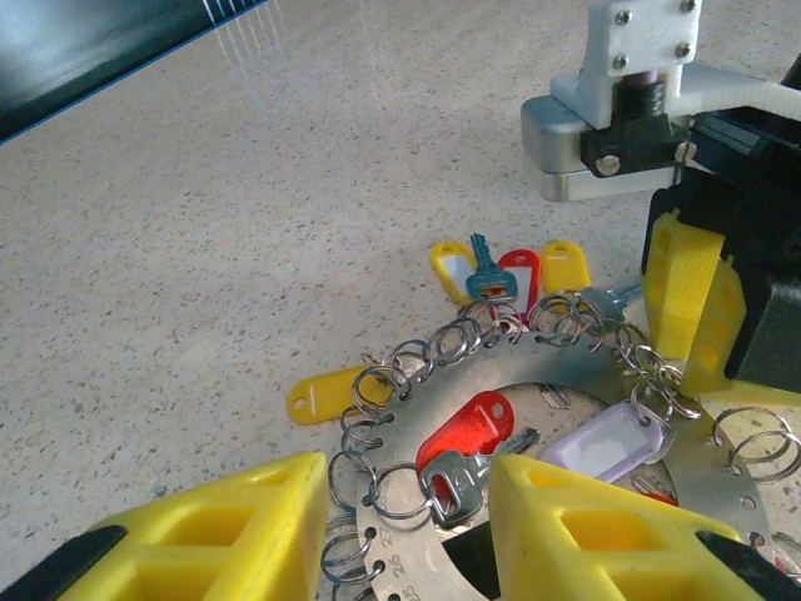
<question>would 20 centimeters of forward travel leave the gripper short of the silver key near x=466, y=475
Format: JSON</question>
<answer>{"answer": false}</answer>
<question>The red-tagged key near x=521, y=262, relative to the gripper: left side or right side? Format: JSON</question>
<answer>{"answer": "right"}</answer>
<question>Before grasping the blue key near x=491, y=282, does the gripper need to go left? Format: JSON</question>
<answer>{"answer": false}</answer>
